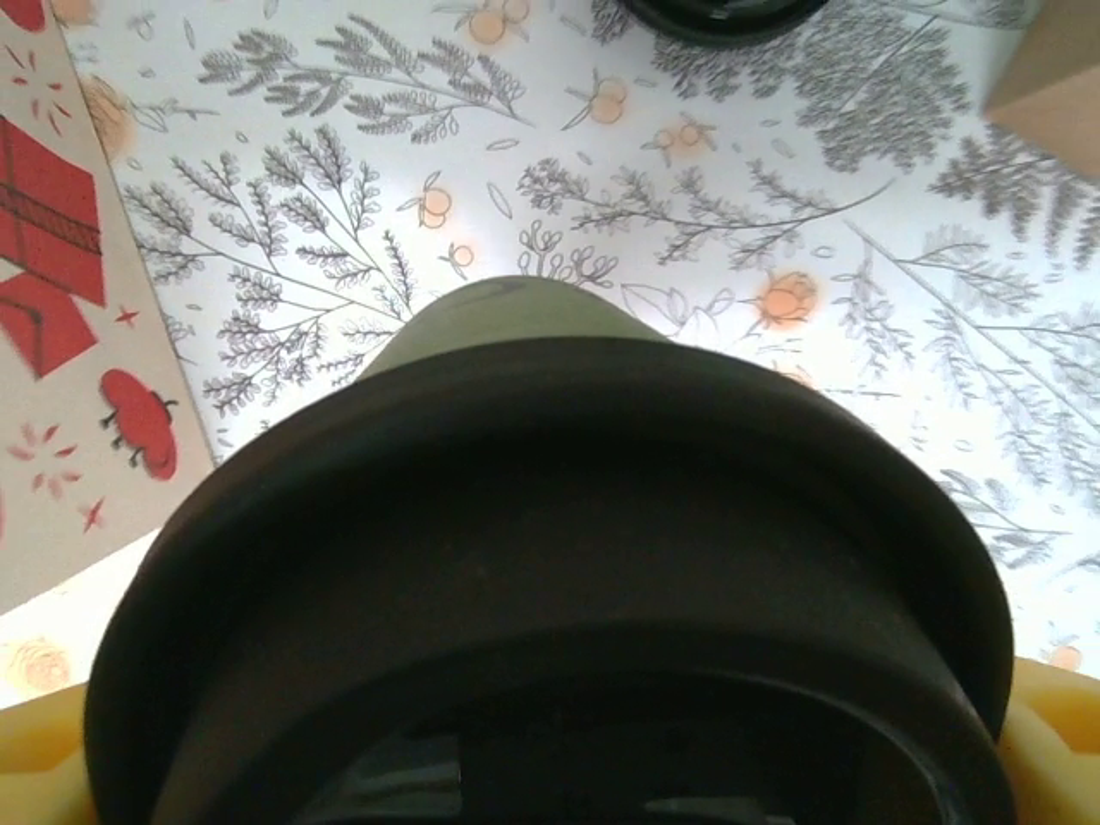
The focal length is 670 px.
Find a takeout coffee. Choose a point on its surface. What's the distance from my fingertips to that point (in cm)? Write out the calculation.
Where the fingertips would meet: at (563, 667), depth ~ 9.3 cm
Takeout coffee: at (550, 518), depth ~ 5.2 cm
Ahead = object depth - fingertip depth = 5.2 - 9.3 = -4.1 cm
Right of the fingertips ~ -0.2 cm
Down from the fingertips ~ -2.7 cm
Distance = sqrt(ahead**2 + right**2 + down**2) = sqrt((-4.1)**2 + (-0.2)**2 + (-2.7)**2) = 4.9 cm
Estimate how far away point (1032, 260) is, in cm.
24.2
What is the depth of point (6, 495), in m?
0.15
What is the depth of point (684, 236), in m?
0.24
